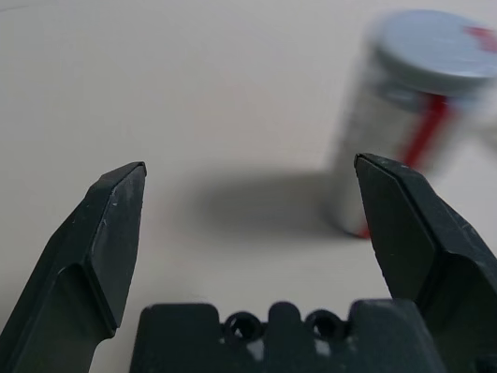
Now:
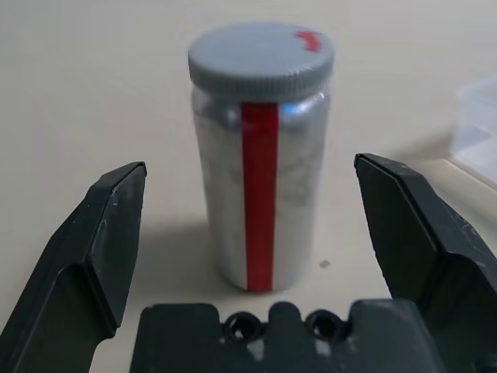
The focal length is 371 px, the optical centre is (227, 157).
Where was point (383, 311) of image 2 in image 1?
on the gripper
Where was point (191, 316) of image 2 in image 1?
on the gripper
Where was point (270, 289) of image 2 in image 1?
hidden
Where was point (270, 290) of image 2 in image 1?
hidden
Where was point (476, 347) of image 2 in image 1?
on the gripper
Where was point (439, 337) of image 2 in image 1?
on the gripper
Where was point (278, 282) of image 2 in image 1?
hidden
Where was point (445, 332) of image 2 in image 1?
on the gripper
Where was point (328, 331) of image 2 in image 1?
on the gripper
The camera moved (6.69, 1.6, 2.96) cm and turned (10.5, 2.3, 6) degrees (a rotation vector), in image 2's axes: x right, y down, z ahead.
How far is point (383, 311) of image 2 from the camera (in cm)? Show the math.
Same point in image 1: it moves with the camera, so can't triangulate
Depth: about 6.0 cm
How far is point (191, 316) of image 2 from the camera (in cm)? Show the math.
Same point in image 1: it moves with the camera, so can't triangulate
Depth: about 6.2 cm
